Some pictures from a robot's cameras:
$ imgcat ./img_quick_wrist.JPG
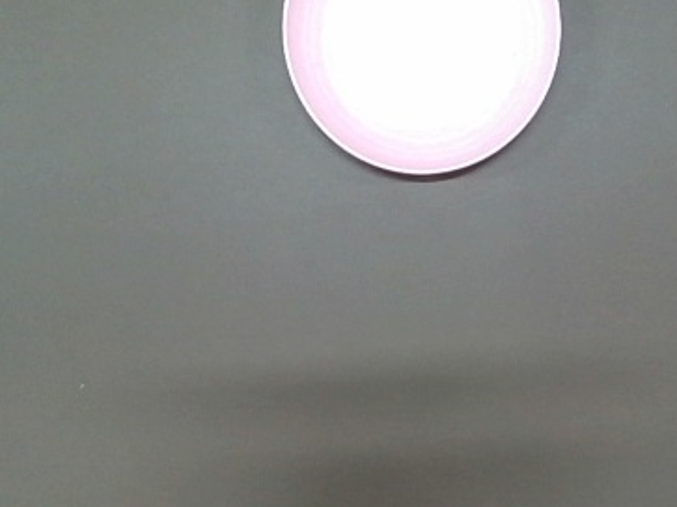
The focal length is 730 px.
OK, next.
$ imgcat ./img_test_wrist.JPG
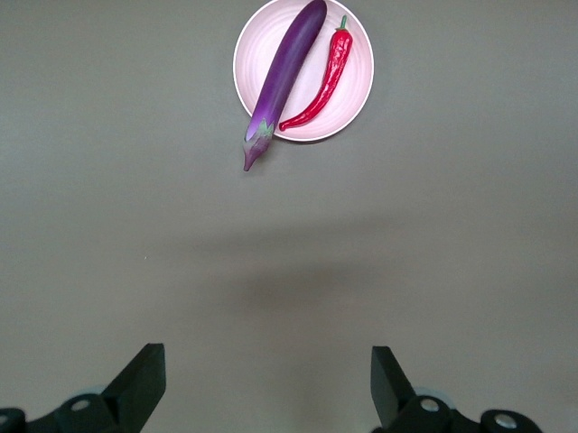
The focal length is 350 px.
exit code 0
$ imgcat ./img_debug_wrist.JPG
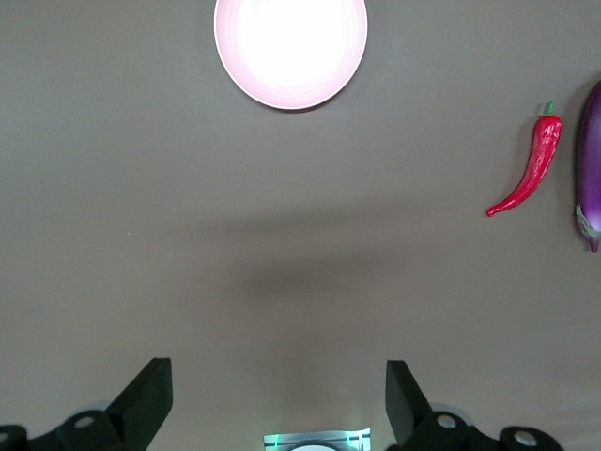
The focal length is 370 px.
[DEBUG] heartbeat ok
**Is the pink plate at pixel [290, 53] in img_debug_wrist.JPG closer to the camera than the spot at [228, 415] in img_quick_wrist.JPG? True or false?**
True.

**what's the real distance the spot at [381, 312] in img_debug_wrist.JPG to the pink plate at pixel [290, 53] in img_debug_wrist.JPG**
About 41.4 cm.

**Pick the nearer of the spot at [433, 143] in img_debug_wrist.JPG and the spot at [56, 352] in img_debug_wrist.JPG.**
The spot at [433, 143] in img_debug_wrist.JPG.

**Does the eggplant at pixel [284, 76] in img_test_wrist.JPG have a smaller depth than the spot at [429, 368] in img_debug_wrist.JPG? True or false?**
True.

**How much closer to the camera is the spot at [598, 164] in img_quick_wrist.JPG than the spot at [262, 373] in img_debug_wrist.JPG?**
8.4 cm.

